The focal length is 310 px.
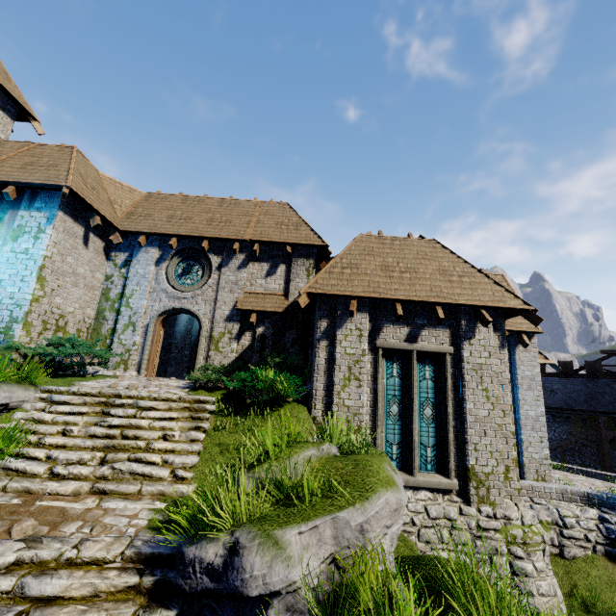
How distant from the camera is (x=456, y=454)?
8789mm

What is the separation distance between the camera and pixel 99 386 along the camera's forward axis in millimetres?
9023

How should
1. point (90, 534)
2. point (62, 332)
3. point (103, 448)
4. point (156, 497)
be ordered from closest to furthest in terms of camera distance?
point (90, 534)
point (156, 497)
point (103, 448)
point (62, 332)

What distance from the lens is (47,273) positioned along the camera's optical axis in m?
10.2

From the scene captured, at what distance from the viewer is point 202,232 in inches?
519

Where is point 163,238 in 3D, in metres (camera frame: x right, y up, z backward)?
(-6.30, 3.04, -13.40)

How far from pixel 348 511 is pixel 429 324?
6.93m

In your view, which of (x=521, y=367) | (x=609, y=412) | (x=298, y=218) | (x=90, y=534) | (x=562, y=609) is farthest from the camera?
(x=609, y=412)

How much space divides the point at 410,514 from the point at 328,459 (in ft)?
14.3

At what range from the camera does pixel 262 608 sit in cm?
339

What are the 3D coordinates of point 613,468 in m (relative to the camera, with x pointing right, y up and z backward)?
(22.00, -11.54, -22.17)

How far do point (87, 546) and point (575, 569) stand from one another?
39.1 ft

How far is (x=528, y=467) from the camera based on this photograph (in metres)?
11.3

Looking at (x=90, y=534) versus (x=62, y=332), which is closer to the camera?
(x=90, y=534)

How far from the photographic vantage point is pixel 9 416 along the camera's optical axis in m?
7.14

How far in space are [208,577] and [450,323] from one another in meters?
8.75

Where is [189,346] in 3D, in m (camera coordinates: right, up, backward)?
(-6.78, -2.22, -17.58)

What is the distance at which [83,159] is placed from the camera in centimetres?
1312

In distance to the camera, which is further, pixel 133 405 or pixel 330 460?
pixel 133 405

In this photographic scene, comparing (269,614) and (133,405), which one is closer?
(269,614)

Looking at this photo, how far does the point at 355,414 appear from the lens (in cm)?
880

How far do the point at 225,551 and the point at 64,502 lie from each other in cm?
369

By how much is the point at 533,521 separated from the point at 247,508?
849cm
